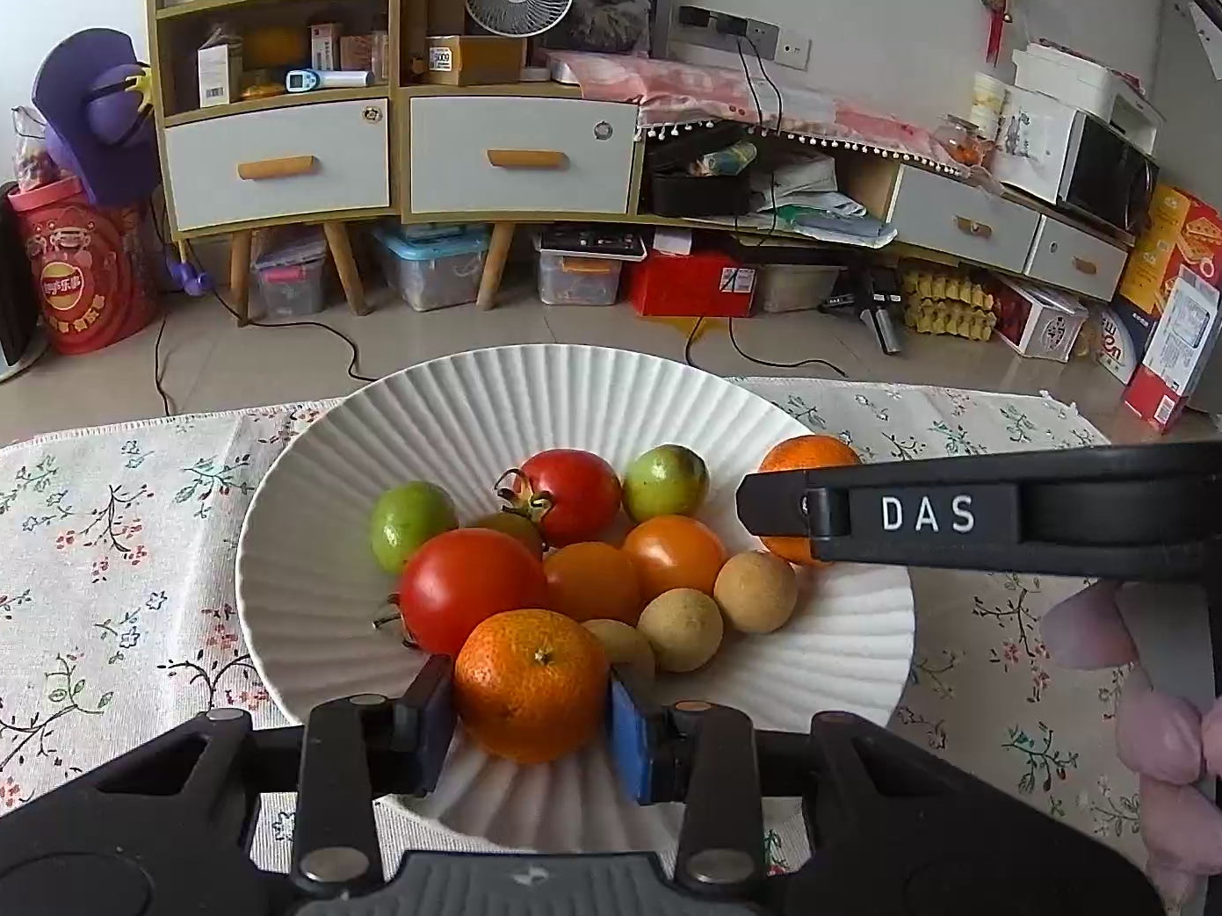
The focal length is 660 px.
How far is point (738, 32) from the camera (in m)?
0.97
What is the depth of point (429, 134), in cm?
85.0
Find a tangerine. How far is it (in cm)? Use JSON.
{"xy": [529, 686], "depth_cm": 13.3}
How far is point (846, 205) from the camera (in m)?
1.01
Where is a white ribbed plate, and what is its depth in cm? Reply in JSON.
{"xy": [460, 414], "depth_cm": 24.8}
